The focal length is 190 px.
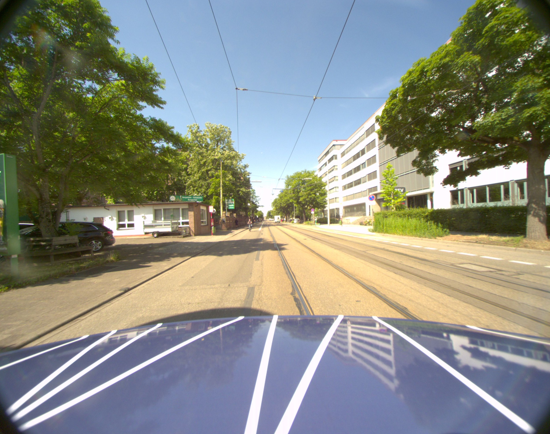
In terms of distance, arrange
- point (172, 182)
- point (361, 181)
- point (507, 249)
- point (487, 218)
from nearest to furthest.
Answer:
point (507, 249)
point (487, 218)
point (361, 181)
point (172, 182)

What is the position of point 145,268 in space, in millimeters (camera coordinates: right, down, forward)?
(-4841, 1815, 7143)

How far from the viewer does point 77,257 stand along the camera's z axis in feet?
25.5

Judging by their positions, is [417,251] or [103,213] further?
[103,213]

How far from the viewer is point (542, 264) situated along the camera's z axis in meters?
5.84

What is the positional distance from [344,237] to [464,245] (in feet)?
21.4

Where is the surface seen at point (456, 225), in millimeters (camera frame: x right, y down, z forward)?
(13342, 496, 14312)

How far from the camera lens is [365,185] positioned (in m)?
42.3

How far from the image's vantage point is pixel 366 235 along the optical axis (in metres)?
16.0

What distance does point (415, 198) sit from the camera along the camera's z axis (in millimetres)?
30391

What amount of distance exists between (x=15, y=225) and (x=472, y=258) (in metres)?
13.8

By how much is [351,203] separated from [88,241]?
4901 centimetres

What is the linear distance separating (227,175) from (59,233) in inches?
1147

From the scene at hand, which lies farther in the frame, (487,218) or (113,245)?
(487,218)

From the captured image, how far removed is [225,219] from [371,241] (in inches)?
850

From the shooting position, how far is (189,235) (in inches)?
755

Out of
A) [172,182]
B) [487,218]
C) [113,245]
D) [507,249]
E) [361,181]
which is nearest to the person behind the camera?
[507,249]

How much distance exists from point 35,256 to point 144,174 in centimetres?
615

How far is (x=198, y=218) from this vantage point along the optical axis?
20.3 meters

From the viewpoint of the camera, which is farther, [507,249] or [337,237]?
[337,237]

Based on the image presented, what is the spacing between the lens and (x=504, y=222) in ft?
37.4

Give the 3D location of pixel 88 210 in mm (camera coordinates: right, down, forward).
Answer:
(-18141, -786, 18658)

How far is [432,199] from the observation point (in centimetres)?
2941
